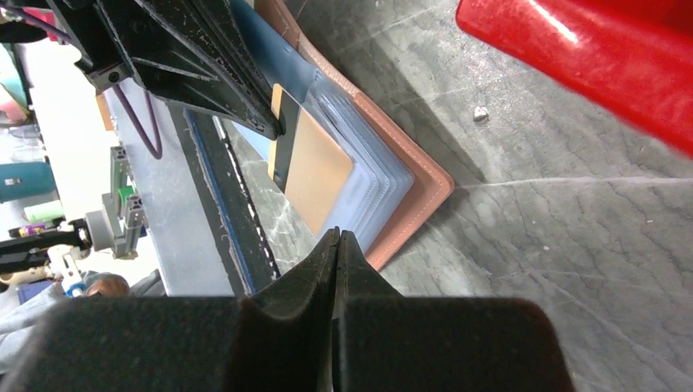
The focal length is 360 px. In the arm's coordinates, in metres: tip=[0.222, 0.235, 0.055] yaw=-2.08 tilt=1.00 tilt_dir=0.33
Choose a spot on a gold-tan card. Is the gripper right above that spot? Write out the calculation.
Gold-tan card: pixel (313, 171)
Going straight down, the gripper lands at: (380, 225)
Offset right in the picture ~ -0.039 m
Offset up in the picture ~ 0.021 m
Picture right, in the arm's axes = (cos(yaw), sin(yaw)) = (cos(-2.08), sin(-2.08)) = (-0.487, -0.873)
Picture up, in the arm's axes = (-sin(yaw), cos(yaw)) = (0.873, -0.487)
Move = offset right * picture right + offset up * picture up = -0.039 * (-0.487, -0.873) + 0.021 * (0.873, -0.487) = (0.037, 0.024) m
New position = tip + move = (0.222, 0.235) + (0.037, 0.024) = (0.259, 0.259) m
Length of the move = sqrt(0.037**2 + 0.024**2) = 0.044 m
Lined up (within 0.02 m)? 0.044 >= 0.02, so no
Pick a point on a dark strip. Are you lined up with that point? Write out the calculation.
Dark strip: pixel (280, 155)
Going straight down, the gripper lands at: (380, 225)
Offset right in the picture ~ -0.072 m
Offset up in the picture ~ 0.024 m
Picture right, in the arm's axes = (cos(yaw), sin(yaw)) = (cos(-2.08), sin(-2.08)) = (-0.487, -0.873)
Picture up, in the arm's axes = (-sin(yaw), cos(yaw)) = (0.873, -0.487)
Move = offset right * picture right + offset up * picture up = -0.072 * (-0.487, -0.873) + 0.024 * (0.873, -0.487) = (0.056, 0.051) m
New position = tip + move = (0.222, 0.235) + (0.056, 0.051) = (0.278, 0.286) m
Length of the move = sqrt(0.056**2 + 0.051**2) = 0.076 m
Lined up (within 0.02 m)? 0.076 >= 0.02, so no
